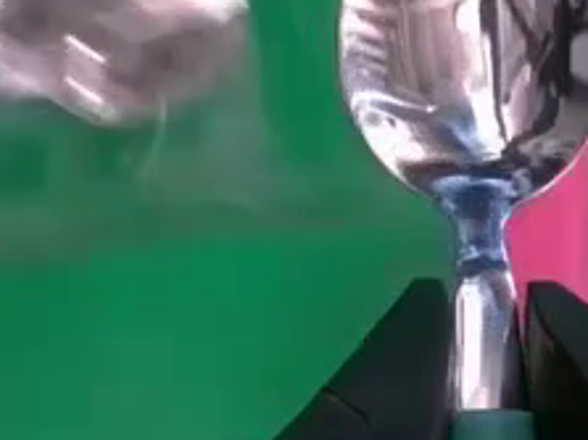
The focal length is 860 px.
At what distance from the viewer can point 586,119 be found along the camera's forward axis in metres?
0.111

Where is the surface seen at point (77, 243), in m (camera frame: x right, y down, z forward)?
(-0.063, 0.007, 0.267)

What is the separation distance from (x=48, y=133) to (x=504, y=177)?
183mm

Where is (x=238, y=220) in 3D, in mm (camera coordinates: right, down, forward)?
(-17, 0, 282)

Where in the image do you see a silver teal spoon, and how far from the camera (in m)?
[475, 3], 0.111 m

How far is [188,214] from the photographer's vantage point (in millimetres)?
277

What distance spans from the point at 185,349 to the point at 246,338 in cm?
1.9

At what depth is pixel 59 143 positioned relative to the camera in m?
0.263

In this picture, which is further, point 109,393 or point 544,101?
point 109,393

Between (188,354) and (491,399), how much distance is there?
0.637ft

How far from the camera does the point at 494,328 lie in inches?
3.90

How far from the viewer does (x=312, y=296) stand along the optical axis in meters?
0.291

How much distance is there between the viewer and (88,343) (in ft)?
0.883

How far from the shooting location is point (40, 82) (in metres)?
0.253

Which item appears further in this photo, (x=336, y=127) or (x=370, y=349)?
(x=336, y=127)

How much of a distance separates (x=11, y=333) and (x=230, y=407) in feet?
0.228

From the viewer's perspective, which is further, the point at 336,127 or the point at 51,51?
the point at 336,127

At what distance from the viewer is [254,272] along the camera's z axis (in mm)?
284
